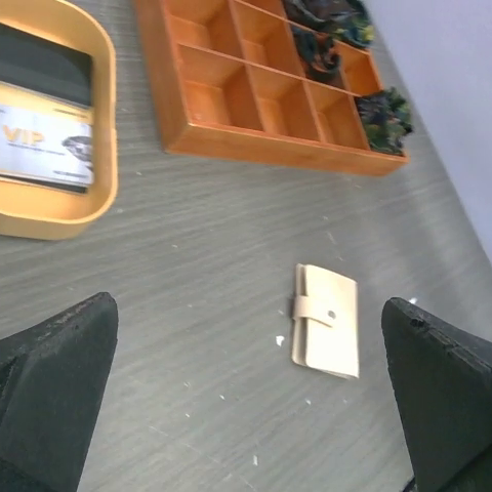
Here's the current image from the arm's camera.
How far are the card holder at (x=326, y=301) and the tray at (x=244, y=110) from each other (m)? 0.211 m.
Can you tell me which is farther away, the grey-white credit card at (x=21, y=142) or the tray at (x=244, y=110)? The tray.
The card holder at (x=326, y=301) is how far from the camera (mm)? 442 mm.
